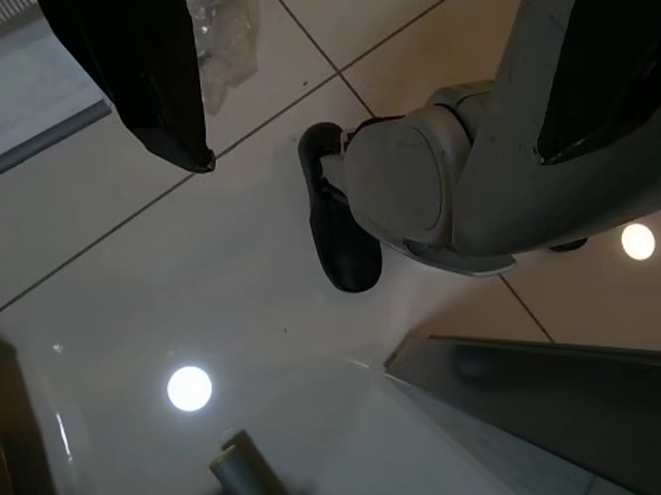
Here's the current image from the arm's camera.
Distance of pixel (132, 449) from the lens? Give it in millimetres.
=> Around 571 millimetres.
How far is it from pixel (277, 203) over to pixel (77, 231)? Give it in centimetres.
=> Around 21.8 centimetres.
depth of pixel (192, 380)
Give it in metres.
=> Around 0.592 metres.
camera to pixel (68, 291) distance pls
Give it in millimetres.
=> Around 582 millimetres.
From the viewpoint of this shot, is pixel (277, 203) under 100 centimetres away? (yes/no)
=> Yes.
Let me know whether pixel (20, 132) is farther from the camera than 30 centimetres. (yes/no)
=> Yes.
